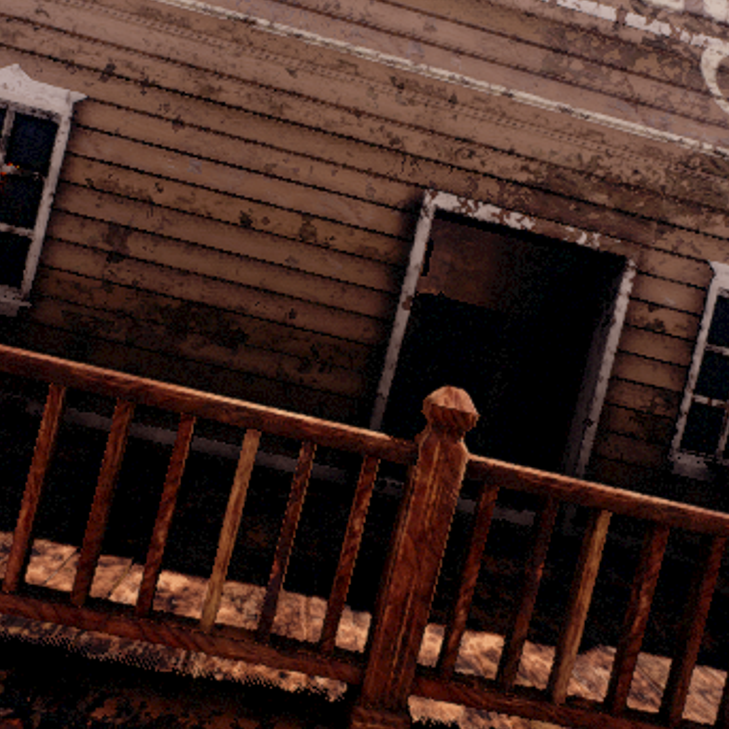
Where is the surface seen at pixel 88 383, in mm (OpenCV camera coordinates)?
(-832, 54, 2041)

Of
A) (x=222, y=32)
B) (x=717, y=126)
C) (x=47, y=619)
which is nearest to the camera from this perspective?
(x=47, y=619)

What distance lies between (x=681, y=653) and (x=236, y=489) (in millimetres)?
1562

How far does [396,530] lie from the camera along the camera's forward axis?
2202 millimetres

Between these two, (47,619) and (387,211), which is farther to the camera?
(387,211)

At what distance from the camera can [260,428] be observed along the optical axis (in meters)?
2.09

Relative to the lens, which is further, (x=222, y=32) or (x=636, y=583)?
(x=222, y=32)

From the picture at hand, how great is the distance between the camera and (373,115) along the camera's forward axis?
515cm

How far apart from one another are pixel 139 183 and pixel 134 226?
1.05 ft

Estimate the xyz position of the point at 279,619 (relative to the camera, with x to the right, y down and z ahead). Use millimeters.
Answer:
(-354, 1051, 2848)

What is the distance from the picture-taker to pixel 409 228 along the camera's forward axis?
5.22 meters

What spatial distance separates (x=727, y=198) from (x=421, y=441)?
14.9 ft

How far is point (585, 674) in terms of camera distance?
10.0ft

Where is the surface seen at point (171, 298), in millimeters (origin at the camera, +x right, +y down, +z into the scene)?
(-1463, -506, 5107)

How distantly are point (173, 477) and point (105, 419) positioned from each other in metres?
3.30

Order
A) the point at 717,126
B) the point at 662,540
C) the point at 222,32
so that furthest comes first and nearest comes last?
the point at 717,126
the point at 222,32
the point at 662,540

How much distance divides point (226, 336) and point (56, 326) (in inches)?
49.2

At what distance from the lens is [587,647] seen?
3402 mm

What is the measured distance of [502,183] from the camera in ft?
17.3

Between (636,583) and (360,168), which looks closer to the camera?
(636,583)

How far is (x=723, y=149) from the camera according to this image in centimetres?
539

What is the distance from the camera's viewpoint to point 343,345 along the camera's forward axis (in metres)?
5.23

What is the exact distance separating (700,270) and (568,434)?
1674mm
